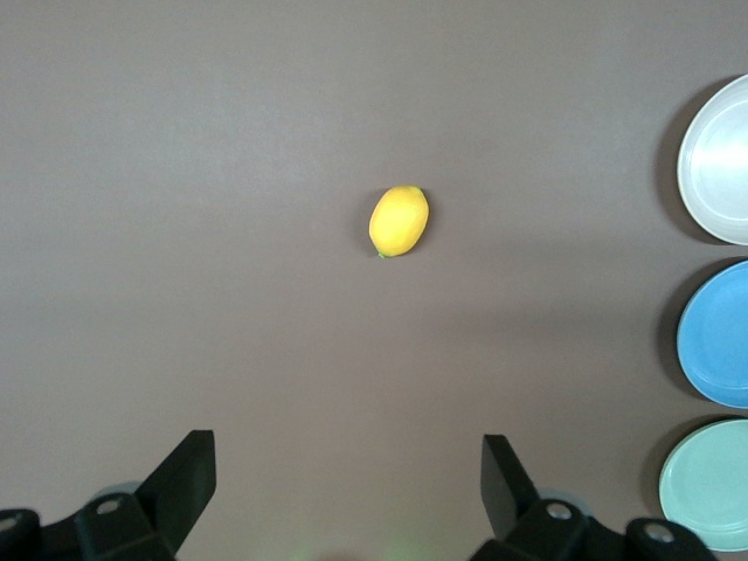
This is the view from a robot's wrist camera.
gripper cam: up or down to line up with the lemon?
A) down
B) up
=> B
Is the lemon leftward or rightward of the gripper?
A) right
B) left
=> A
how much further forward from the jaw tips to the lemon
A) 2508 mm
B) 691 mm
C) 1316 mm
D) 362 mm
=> D
